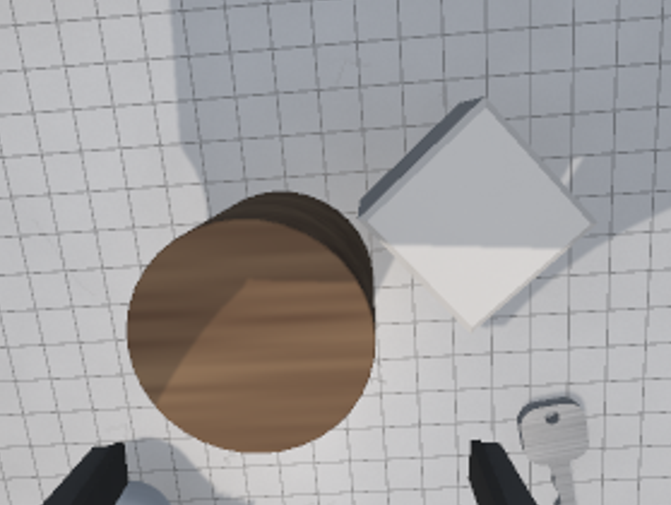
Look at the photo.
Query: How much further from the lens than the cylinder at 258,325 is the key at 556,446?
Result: 47 millimetres
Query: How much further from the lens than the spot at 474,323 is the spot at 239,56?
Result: 25 millimetres
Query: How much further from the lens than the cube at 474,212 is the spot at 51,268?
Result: 45 millimetres
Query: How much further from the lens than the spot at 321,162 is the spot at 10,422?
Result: 22 millimetres
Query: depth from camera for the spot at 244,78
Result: 142 millimetres
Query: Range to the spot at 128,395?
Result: 164 millimetres
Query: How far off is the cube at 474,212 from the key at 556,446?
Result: 84 millimetres
